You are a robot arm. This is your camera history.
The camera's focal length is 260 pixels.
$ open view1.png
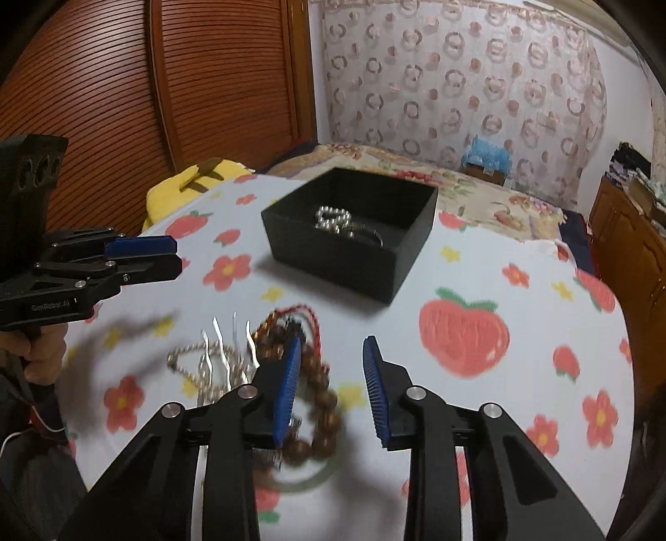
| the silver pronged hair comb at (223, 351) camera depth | 18 cm |
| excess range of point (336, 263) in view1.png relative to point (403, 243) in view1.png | 3 cm |
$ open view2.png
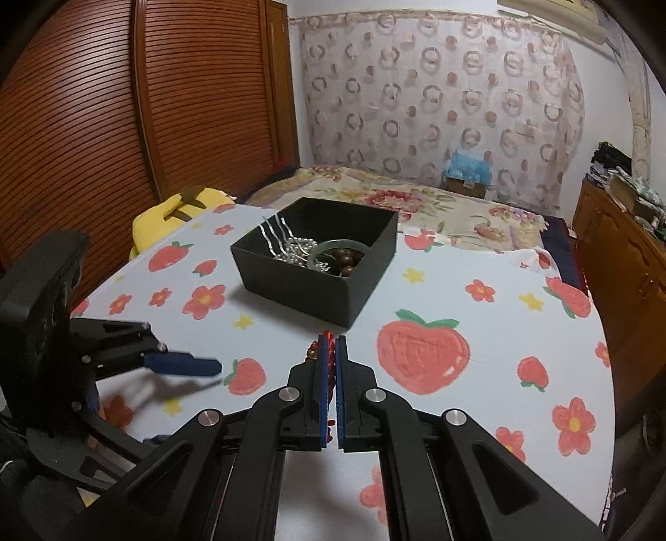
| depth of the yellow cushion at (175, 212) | 66 cm |
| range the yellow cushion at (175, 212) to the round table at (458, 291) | 77 cm |
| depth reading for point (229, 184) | 107 cm |
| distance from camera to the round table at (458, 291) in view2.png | 24 cm |
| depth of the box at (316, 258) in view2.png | 27 cm |
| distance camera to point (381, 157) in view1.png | 127 cm |
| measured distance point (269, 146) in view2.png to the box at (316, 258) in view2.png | 122 cm |
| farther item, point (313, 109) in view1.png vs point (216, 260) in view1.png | point (313, 109) in view1.png |
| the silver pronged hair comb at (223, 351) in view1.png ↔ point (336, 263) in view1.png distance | 11 cm |
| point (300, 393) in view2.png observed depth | 8 cm |
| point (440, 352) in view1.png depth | 17 cm |
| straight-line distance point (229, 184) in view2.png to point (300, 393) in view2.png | 120 cm |
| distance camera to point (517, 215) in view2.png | 99 cm |
